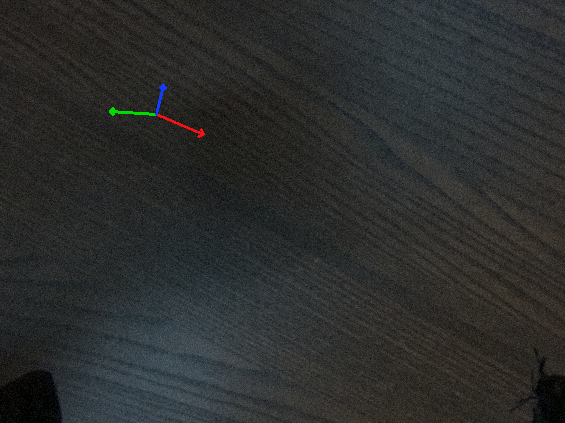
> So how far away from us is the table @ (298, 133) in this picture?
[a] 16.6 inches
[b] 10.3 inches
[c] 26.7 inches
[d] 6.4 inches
b
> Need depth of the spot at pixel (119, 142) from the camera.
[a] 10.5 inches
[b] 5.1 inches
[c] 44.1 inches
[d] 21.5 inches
a
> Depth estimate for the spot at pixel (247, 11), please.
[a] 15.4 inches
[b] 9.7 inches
b
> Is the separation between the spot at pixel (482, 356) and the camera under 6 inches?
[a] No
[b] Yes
a
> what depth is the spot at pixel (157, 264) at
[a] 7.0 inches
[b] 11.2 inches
b
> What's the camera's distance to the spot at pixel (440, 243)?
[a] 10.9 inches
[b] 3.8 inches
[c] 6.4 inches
a
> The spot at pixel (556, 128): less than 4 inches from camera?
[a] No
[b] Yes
a
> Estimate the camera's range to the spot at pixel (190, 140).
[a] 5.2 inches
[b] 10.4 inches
b
